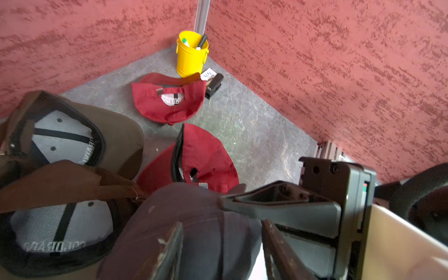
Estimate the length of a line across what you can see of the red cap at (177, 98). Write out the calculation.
Real size ≈ 18.0 cm
Edge pixels: (133, 98), (204, 99)
Size in the image = √((204 − 133)² + (99 − 98)²) = 71 px
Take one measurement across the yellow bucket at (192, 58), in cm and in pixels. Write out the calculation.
Real size ≈ 10.0 cm
Edge pixels: (177, 54), (207, 54)
Size in the image = 207 − 177 = 30 px
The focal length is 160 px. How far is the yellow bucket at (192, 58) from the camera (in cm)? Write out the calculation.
Depth = focal length × real size / size in the image = 160 × 10.0 / 30 = 53.3 cm
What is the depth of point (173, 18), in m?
0.57
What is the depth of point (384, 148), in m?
0.58
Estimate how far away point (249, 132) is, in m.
0.56
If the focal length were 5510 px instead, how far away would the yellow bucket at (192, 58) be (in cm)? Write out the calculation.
Depth = focal length × real size / size in the image = 5510 × 10.0 / 30 = 1836.7 cm
